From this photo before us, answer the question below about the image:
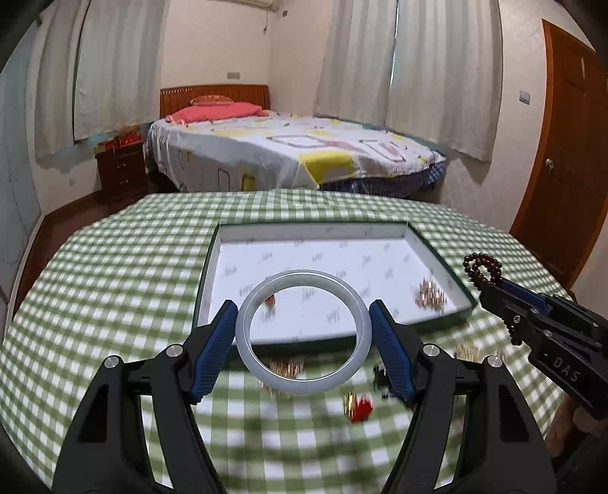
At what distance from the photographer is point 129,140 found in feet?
4.702

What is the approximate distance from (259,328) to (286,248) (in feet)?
0.492

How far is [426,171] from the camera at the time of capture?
1294 millimetres

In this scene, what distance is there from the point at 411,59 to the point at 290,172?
1.615m

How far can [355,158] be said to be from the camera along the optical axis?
0.721 m

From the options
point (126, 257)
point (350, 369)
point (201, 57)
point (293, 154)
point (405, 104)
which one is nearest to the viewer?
point (350, 369)

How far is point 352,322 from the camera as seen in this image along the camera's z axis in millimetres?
251

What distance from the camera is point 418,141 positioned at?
151.3 cm

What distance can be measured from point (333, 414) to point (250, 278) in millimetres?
194

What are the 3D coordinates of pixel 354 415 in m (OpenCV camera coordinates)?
(0.042, 0.144, 0.157)

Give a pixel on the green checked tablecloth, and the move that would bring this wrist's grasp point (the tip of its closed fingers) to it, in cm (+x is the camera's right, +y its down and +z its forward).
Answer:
[114, 273], offset (-29.2, 0.9, 13.9)

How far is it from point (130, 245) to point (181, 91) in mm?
2307

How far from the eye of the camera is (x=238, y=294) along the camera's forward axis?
27.2 cm

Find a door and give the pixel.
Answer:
(566, 152)

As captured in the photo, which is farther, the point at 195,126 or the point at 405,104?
the point at 405,104

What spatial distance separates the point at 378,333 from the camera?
0.330 feet

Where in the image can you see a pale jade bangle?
(251, 353)

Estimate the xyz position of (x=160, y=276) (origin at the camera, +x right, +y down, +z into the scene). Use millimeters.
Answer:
(-202, 44, 281)

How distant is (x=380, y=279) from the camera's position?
0.317 meters

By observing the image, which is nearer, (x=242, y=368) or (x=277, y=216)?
(x=242, y=368)

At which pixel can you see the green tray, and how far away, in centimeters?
[212,262], 29.2 centimeters
